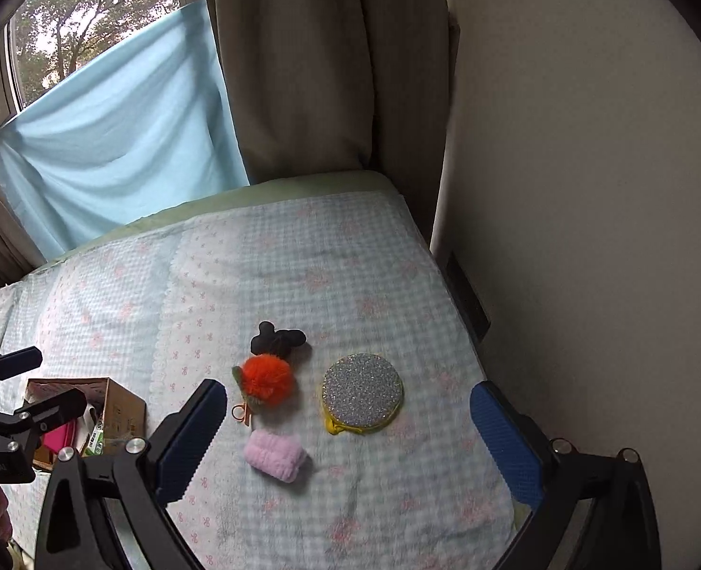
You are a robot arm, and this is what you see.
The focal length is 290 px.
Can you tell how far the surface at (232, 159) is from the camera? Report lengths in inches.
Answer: 34.9 inches
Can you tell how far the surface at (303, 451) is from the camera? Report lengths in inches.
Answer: 12.2 inches
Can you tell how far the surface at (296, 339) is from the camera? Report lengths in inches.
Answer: 16.0 inches
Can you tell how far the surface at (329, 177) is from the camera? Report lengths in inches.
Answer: 29.4 inches
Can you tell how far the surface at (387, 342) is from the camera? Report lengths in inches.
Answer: 16.7 inches
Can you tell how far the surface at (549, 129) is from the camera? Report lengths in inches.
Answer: 12.7 inches
